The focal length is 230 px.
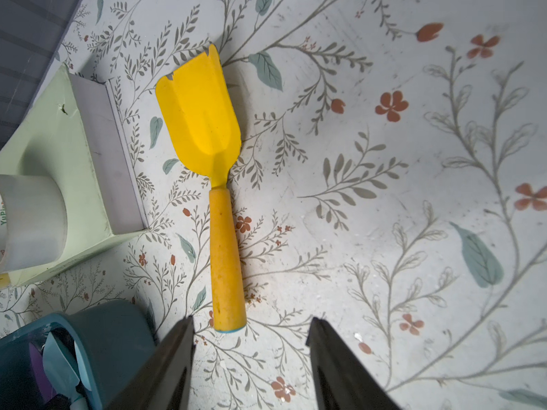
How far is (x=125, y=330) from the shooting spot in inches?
8.34

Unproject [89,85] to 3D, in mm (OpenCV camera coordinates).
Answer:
(-200, -120, 230)

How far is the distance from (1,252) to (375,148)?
1.261 feet

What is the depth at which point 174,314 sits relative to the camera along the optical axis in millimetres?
230

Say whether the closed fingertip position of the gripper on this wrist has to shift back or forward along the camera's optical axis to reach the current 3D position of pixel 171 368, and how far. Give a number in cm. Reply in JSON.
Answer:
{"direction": "back", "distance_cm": 3.1}

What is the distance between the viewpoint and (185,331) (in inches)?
3.14

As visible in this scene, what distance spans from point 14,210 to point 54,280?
0.192 meters

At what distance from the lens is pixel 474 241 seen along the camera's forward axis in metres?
0.135

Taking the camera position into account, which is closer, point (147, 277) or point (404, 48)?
point (404, 48)

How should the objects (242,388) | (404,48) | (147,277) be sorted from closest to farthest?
(404,48), (242,388), (147,277)

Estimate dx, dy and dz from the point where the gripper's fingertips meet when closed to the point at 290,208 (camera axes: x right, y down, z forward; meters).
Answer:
(0.020, -0.047, 0.079)

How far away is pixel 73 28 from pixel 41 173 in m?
0.183

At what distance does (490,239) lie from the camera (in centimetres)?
13.3

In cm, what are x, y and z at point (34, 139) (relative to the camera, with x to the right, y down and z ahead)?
(-29.1, -7.5, 25.3)

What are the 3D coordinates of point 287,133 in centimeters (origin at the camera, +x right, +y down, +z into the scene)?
(1.0, -5.0, 17.2)

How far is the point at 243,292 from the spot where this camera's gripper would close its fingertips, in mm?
86

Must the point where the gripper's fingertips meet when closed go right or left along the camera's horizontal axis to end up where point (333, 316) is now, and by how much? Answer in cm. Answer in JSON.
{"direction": "right", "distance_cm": 4.9}

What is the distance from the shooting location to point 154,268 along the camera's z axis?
23.9cm

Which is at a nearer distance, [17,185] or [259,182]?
[259,182]

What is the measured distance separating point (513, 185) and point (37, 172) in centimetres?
43.0

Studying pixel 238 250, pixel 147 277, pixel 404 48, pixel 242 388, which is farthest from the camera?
pixel 147 277

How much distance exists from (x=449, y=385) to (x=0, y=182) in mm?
394

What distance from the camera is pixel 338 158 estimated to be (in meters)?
0.159

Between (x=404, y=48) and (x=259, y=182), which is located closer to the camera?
(x=404, y=48)

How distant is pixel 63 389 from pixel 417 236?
1.597ft

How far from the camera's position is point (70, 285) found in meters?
0.311

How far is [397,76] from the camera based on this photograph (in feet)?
0.472
